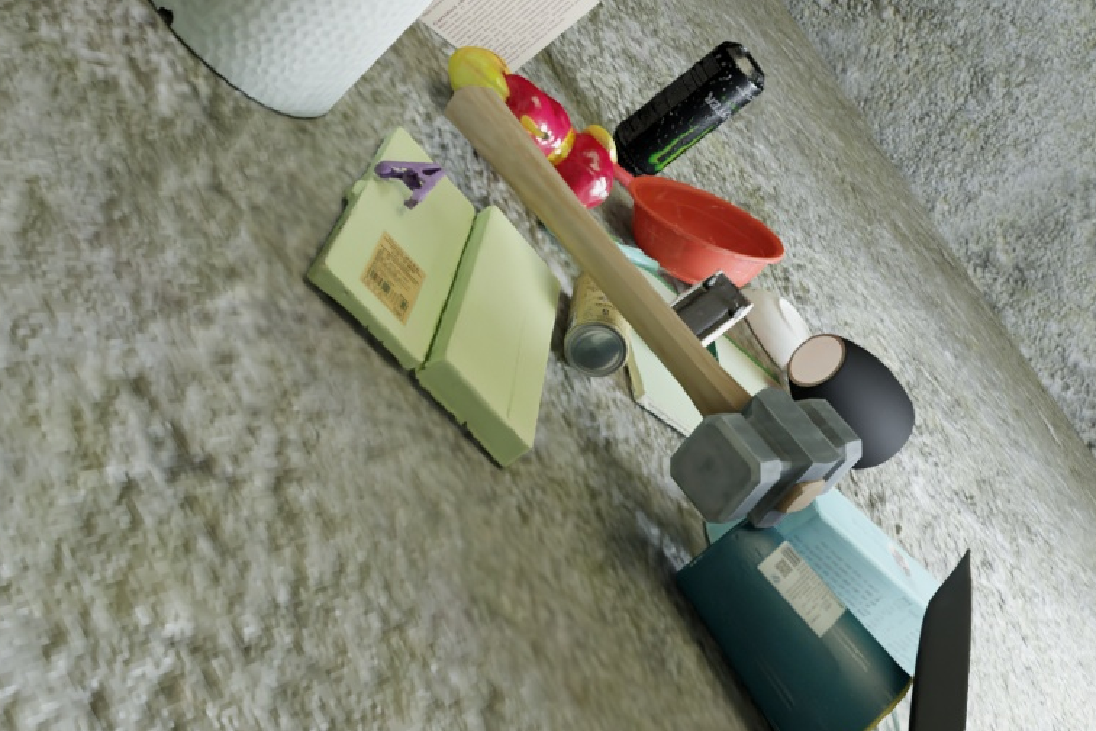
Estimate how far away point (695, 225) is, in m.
0.994
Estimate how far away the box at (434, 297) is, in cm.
68.6
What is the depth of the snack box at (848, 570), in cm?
81.9
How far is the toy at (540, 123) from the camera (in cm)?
87.1
